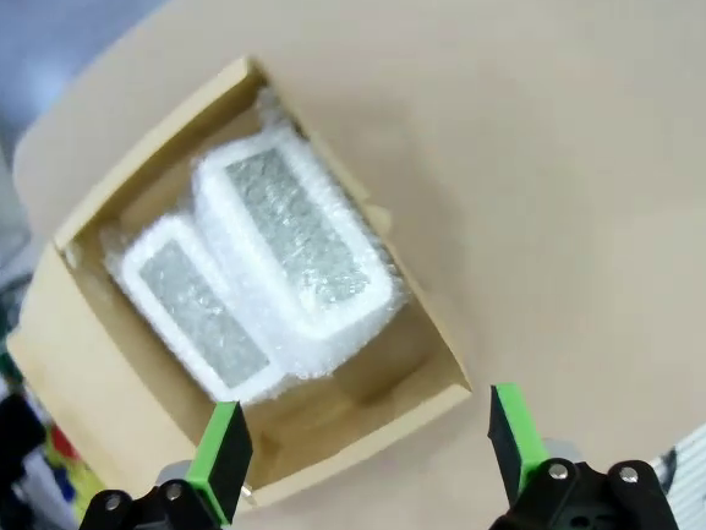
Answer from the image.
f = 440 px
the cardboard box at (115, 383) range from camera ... 28 cm
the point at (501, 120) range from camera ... 30 cm
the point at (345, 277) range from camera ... 25 cm
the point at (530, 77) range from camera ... 29 cm
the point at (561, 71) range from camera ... 29 cm
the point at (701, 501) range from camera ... 51 cm
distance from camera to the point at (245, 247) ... 25 cm
